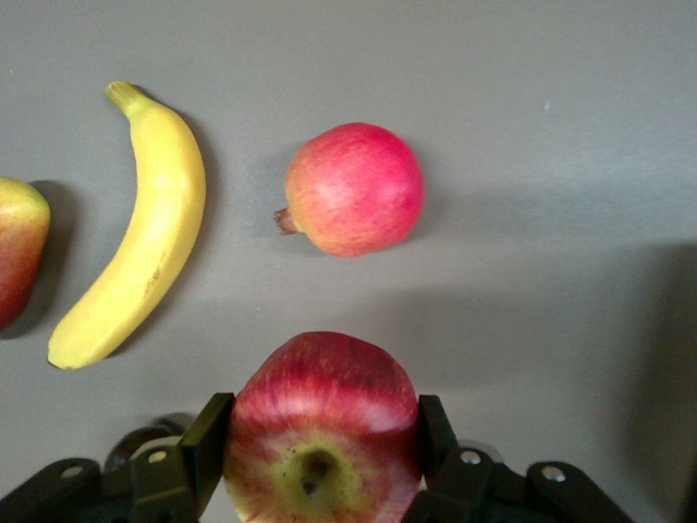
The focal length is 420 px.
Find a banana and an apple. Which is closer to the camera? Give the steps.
Banana: pixel (154, 251), depth ≈ 25.1 cm
Apple: pixel (320, 447), depth ≈ 12.7 cm
Comparison: 12.7 < 25.1
Closer: apple
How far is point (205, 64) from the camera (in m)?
0.274
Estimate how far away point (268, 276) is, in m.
0.289
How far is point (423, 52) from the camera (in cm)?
26.9
